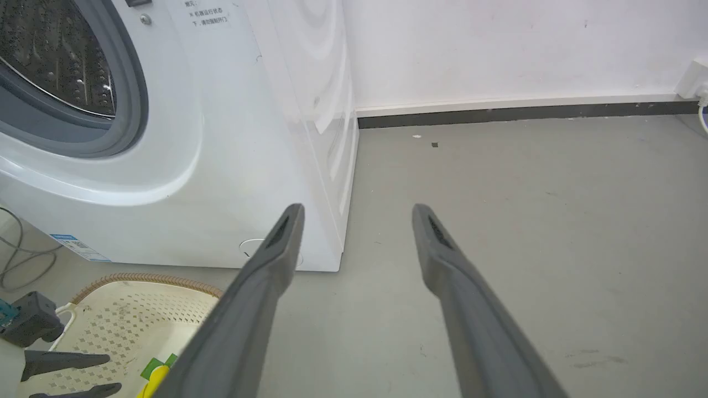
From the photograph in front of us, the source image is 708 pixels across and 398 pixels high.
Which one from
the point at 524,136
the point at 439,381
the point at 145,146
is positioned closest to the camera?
the point at 145,146

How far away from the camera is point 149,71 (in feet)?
0.881

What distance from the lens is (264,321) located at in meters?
0.069

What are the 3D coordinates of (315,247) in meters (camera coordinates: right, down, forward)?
(-0.060, 0.086, 0.451)

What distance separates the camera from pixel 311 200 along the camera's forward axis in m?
0.363

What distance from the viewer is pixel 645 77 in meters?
0.653

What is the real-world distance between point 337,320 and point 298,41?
43.8cm

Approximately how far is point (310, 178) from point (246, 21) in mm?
183

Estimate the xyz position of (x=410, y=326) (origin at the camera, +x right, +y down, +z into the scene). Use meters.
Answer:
(0.101, 0.222, 0.460)

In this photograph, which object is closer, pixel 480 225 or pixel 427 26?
pixel 480 225

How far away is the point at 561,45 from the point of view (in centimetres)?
62.9

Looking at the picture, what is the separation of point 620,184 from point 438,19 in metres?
0.559

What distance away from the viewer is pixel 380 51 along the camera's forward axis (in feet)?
2.267

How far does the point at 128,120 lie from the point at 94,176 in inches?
6.74

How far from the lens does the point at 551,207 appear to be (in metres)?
0.575

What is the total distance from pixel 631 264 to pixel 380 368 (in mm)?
489

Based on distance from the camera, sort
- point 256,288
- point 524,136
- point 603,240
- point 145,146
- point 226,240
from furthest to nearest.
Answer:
1. point 524,136
2. point 603,240
3. point 226,240
4. point 145,146
5. point 256,288

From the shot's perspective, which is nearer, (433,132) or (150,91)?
(150,91)

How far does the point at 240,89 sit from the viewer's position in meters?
0.249

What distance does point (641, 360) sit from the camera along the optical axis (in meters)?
0.372

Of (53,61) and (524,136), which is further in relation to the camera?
(524,136)

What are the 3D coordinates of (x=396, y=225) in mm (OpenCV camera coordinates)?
(100, 66, 603)

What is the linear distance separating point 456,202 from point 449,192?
0.034m
